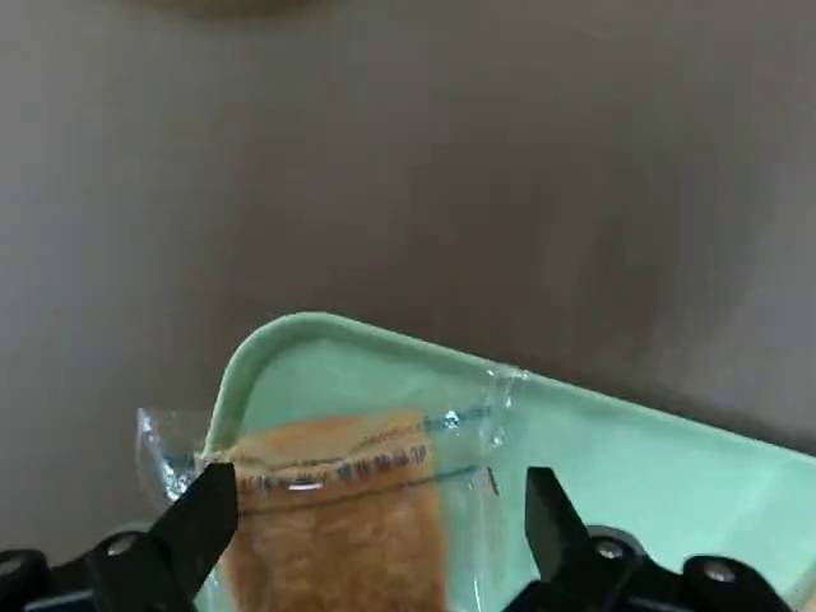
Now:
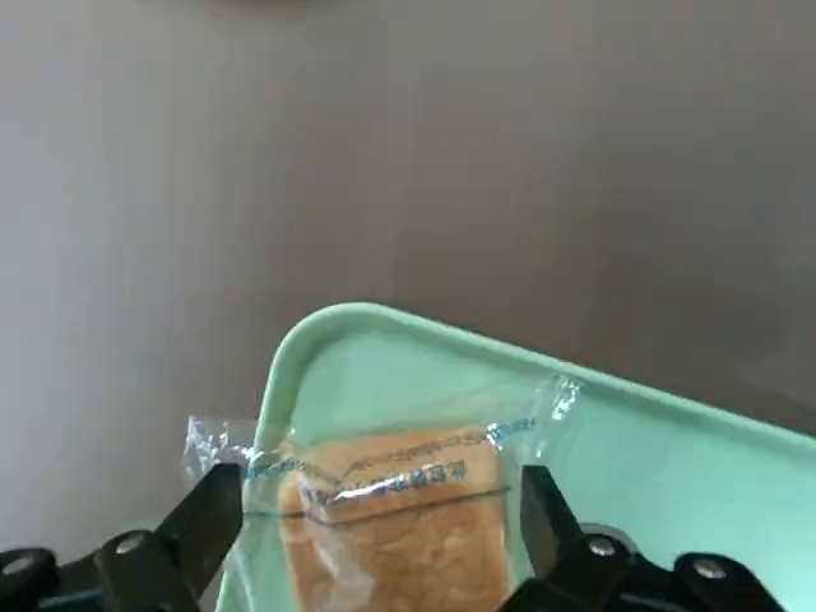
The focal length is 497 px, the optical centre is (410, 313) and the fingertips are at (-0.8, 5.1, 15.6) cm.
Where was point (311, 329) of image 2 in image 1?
[267, 336]
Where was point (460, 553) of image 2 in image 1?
[402, 536]
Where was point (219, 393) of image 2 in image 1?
[166, 392]
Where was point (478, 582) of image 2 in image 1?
[419, 561]
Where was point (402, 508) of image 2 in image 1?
[345, 495]
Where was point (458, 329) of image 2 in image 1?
[407, 336]
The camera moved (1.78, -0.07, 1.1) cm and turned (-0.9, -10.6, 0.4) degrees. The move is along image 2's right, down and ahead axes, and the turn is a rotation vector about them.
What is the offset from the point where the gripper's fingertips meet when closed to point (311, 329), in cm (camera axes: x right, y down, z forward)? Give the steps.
Match in image 1: (267, 336)
Lens distortion: small
Corrected for the turn = (267, 336) rotated by (0.9, 10.6, -0.4) degrees = (363, 328)
Parallax in x = 363 - 311 = 52 px
Pixels from centre = 363 - 410 = -47 px
Depth = (focal length * move right - pixels from centre * move ahead) / parallax = (497 * 1.78 - (-47) * 1.1) / 52 = (884.66 - (-51.7)) / 52 = 936.36 / 52 = 18.0 cm
Right of the camera = (x - centre x) * depth / focal length = (311 - 410) * 18.0 / 497 = -3.6 cm
Down from the camera = (y - centre y) * depth / focal length = (329 - 313) * 18.0 / 497 = 0.6 cm
From the fingertips = (right, down, depth) - fingertips = (-3.6, 0.6, 18.0) - (-0.8, 5.1, 15.6) = (-2.8, -4.5, 2.4) cm
Between the fingers? no
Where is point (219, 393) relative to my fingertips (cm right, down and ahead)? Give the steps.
Match in image 1: (166, 392)
Lens distortion: small
Corrected for the turn = (166, 392) rotated by (0.9, 10.6, -0.4) degrees = (273, 380)
Parallax in x = 273 - 219 = 54 px
Pixels from centre = 273 - 410 = -137 px
Depth = (focal length * move right - pixels from centre * move ahead) / parallax = (497 * 1.78 - (-137) * 1.1) / 54 = (884.66 - (-150.7)) / 54 = 1035.36 / 54 = 19.2 cm
Right of the camera = (x - centre x) * depth / focal length = (219 - 410) * 19.2 / 497 = -7.4 cm
Down from the camera = (y - centre y) * depth / focal length = (393 - 313) * 19.2 / 497 = 3.1 cm
From the fingertips = (right, down, depth) - fingertips = (-7.4, 3.1, 19.2) - (-0.8, 5.1, 15.6) = (-6.6, -2.0, 3.6) cm
Between the fingers? no
